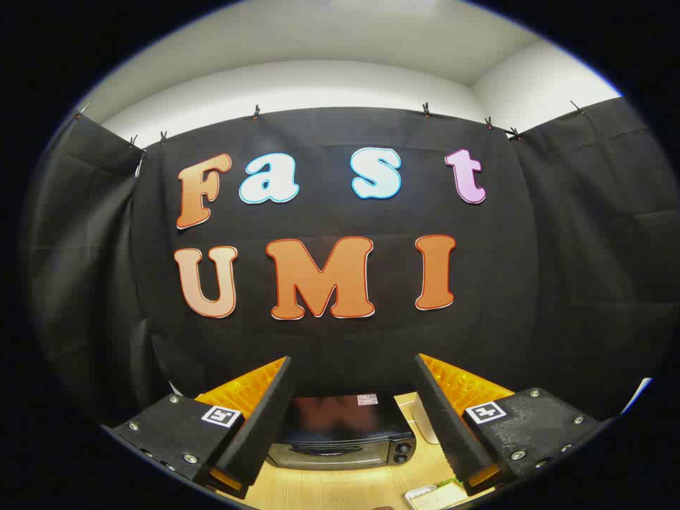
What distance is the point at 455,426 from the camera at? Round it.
2in
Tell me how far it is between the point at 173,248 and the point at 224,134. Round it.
24in
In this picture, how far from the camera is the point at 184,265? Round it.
30in
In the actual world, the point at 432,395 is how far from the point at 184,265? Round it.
36in
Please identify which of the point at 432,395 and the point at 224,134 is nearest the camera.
the point at 432,395
